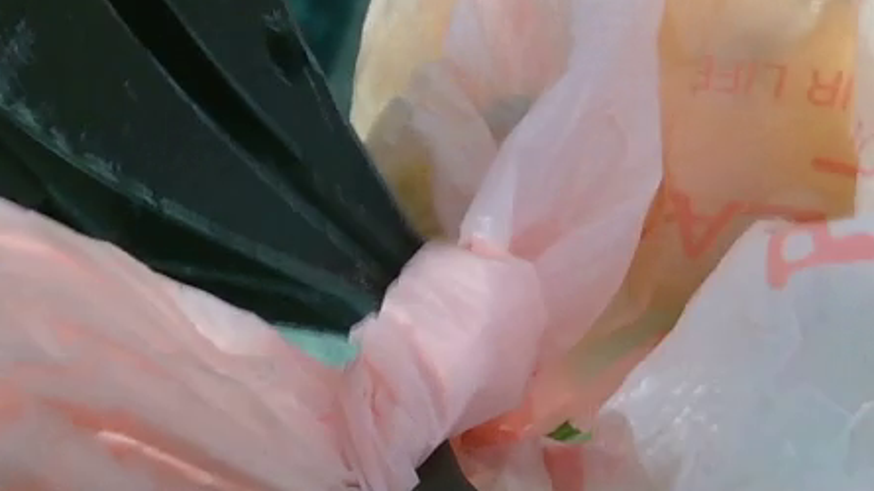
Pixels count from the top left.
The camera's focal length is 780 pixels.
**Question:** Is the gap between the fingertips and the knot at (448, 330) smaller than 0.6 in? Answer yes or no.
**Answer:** no

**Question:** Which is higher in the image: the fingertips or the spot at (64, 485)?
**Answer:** the fingertips

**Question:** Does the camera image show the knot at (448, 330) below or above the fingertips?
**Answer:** above

